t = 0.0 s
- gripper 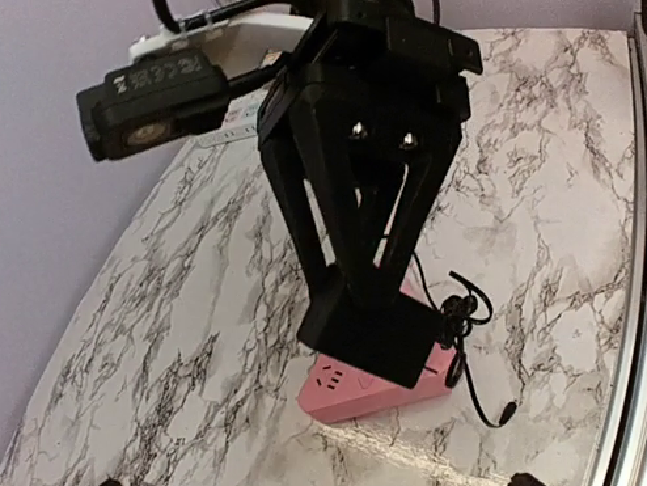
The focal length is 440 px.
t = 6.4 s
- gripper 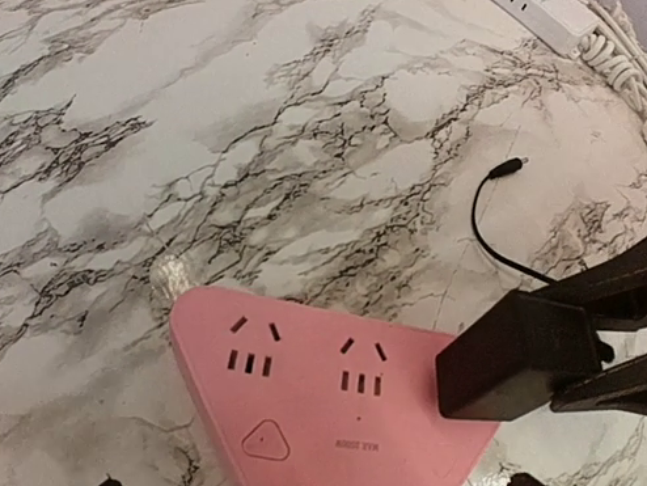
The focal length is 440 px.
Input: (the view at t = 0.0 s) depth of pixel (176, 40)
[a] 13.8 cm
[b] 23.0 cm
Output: a
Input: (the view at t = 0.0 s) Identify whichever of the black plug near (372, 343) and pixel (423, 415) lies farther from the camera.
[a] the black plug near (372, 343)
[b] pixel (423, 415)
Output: b
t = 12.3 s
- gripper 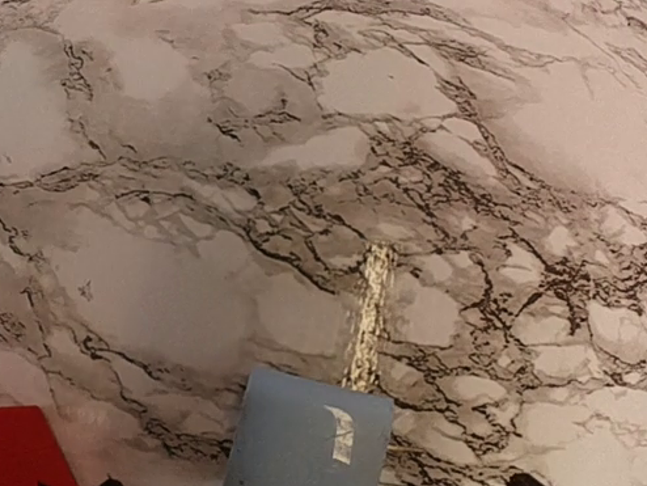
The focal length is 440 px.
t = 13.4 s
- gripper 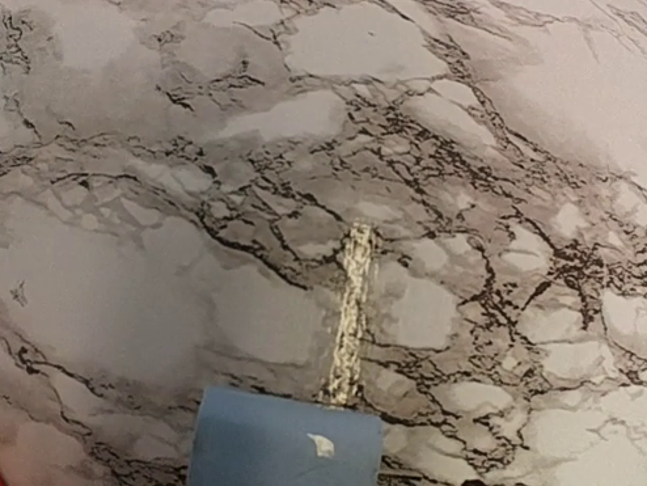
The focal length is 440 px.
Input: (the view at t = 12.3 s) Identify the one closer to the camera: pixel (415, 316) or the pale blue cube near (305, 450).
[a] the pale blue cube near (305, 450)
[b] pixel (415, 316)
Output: a
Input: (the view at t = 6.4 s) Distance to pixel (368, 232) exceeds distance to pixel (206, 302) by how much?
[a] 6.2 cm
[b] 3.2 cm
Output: a
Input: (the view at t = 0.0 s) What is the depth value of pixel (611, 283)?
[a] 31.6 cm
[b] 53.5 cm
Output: a
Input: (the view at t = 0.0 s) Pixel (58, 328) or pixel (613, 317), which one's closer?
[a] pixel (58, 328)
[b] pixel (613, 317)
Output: b
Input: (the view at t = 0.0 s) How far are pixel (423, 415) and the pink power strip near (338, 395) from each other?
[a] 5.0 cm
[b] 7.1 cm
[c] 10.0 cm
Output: b
